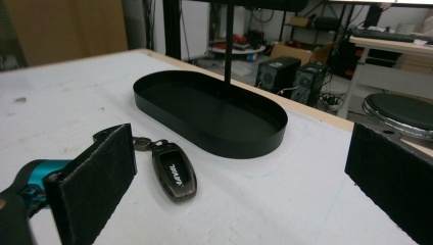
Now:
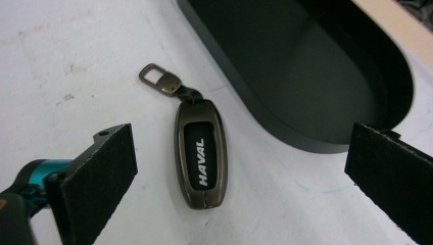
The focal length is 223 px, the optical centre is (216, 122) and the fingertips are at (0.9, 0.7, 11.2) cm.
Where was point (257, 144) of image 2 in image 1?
[211, 162]
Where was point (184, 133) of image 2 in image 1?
[160, 159]
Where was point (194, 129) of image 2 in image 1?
[166, 159]
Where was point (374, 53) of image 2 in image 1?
[264, 109]
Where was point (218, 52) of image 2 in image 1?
[171, 120]
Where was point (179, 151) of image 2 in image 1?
[159, 170]
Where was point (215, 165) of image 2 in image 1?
[186, 171]
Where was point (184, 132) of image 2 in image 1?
[160, 159]
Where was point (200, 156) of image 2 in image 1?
[174, 172]
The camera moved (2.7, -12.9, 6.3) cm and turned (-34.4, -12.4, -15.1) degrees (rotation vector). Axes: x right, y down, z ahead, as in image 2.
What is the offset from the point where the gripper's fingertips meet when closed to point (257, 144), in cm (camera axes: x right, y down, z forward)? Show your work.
Same point in image 1: (211, 162)
Lens distortion: small
Corrected for the turn = (211, 162) rotated by (34.4, 12.4, 15.1) degrees = (270, 26)
Shift in y = 26 - 144 = -118 px
Pixels from centre = 26 - 122 = -96 px
Depth = (focal length × move down - pixels from centre × move ahead) / shift = (223 × (-12.9) - (-96) × 6.3) / (-118) = (-2876.7 - (-604.8)) / (-118) = -2271.9 / (-118) = 19.3 cm
Right of the camera = (x - centre x) × depth / focal length = (257 - 216) × 19.3 / 223 = 3.5 cm
Down from the camera = (y - centre y) × depth / focal length = (144 - 122) × 19.3 / 223 = 1.9 cm
From the fingertips = (right, down, depth) - fingertips = (3.5, 1.9, 19.3) - (0.9, 0.7, 11.2) = (2.6, 1.2, 8.1) cm
Between the fingers? no
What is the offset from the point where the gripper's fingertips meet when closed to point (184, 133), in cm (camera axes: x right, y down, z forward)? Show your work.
Same point in image 1: (160, 159)
Lens distortion: small
Corrected for the turn = (160, 159) rotated by (34.4, 12.4, 15.1) degrees = (218, 9)
Shift in y = 9 - 133 = -124 px
Pixels from centre = 9 - 122 = -113 px
Depth = (focal length × move down - pixels from centre × move ahead) / shift = (223 × (-12.9) - (-113) × 6.3) / (-124) = (-2876.7 - (-711.9)) / (-124) = -2164.8 / (-124) = 17.5 cm
Right of the camera = (x - centre x) × depth / focal length = (184 - 216) × 17.5 / 223 = -2.5 cm
Down from the camera = (y - centre y) × depth / focal length = (133 - 122) × 17.5 / 223 = 0.9 cm
From the fingertips = (right, down, depth) - fingertips = (-2.5, 0.9, 17.5) - (0.9, 0.7, 11.2) = (-3.4, 0.2, 6.3) cm
Between the fingers? no
